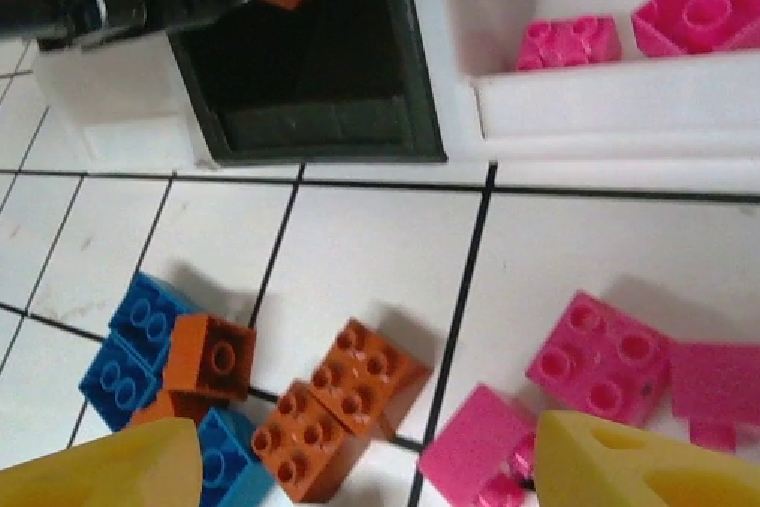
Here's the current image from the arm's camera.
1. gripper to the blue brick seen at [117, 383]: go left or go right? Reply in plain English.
The blue brick seen at [117, 383] is positioned to the gripper's left.
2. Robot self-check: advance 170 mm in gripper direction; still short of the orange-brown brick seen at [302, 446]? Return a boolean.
false
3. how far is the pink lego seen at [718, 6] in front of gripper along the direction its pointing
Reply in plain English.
The along-axis distance from the fingertips to the pink lego seen at [718, 6] works out to 128 mm.
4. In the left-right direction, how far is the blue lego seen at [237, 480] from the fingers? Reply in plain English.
With respect to the gripper tips, the lateral displacement of the blue lego seen at [237, 480] is 45 mm to the left.
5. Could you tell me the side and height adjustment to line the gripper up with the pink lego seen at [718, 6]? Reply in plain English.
For the TCP to aim directly at the pink lego seen at [718, 6], the required in-plane correction is 113 mm to the right and 53 mm up.
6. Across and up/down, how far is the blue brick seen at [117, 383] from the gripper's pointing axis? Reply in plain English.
Aligning the claw with the blue brick seen at [117, 383] in the gripper frame takes 111 mm to the left and 114 mm down.
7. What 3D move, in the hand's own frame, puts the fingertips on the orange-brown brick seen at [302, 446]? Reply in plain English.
Measured from the fingertips in gripper coordinates, the orange-brown brick seen at [302, 446] lies 20 mm to the left, 91 mm down and 86 mm forward.
